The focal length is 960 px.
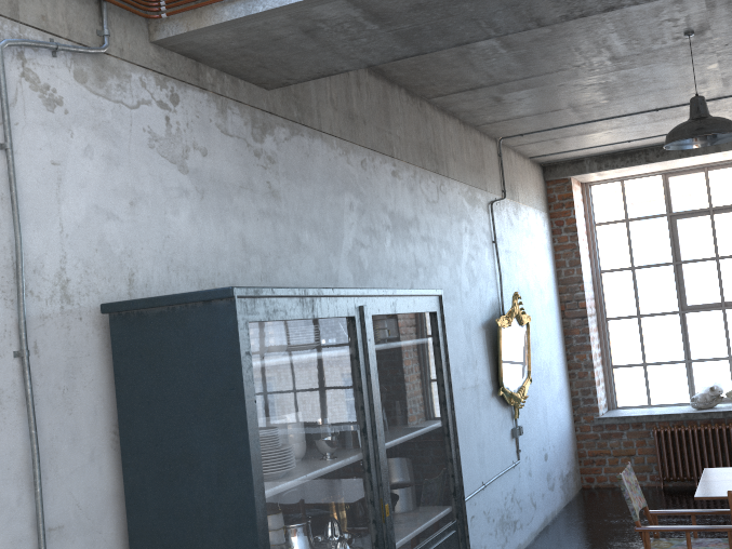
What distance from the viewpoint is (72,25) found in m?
3.59

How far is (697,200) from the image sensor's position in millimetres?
11922

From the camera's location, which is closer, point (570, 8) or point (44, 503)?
point (44, 503)

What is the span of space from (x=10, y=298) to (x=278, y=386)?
1.03 meters

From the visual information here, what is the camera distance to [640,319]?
12132 millimetres

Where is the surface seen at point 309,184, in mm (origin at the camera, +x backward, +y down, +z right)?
(-5428, -511, -320)

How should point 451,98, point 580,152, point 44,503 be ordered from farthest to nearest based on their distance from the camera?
point 580,152, point 451,98, point 44,503

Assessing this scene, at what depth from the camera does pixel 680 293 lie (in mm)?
11965

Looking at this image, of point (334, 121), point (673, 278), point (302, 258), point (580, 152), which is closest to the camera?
point (302, 258)

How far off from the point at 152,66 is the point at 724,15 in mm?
4044

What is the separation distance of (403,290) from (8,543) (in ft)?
8.04

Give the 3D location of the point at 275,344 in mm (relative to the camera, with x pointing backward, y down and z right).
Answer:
(-3593, 263, -342)

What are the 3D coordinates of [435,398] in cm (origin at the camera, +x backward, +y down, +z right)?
(-524, 67, 37)

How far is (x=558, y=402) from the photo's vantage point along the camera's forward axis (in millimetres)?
10955

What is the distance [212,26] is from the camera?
3.97 m

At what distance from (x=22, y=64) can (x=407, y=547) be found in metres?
2.79

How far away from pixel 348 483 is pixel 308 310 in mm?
786

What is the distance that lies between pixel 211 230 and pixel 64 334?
1164 mm

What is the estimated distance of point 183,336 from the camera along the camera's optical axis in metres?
3.36

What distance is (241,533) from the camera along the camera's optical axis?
10.7 feet

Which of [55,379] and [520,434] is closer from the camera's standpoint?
[55,379]

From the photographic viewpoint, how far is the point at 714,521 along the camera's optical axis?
9247 mm

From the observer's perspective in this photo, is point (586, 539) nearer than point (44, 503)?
No
